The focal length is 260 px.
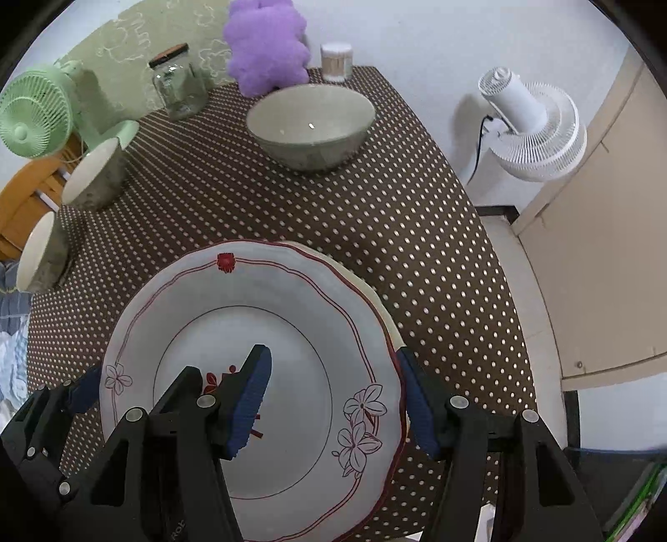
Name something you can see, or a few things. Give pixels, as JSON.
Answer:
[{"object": "white fan", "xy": [534, 129]}]

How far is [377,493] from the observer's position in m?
0.08

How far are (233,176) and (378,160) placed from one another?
0.17 metres

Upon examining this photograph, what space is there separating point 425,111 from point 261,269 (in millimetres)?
666

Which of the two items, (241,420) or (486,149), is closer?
(241,420)

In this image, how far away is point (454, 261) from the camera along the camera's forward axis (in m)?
0.22

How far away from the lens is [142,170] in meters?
0.29

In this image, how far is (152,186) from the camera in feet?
0.89

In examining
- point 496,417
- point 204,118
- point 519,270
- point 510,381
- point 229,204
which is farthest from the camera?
point 519,270

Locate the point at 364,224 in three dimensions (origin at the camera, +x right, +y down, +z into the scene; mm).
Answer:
(31, -57, 237)

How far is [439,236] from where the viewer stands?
233mm

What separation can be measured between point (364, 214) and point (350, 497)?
228mm

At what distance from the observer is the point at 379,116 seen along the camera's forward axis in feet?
1.01

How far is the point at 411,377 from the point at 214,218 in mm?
240

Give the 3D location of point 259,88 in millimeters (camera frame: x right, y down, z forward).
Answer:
(-119, -328, 324)

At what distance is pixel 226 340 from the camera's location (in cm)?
13.7

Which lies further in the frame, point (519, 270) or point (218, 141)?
point (519, 270)

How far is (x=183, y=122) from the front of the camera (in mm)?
327
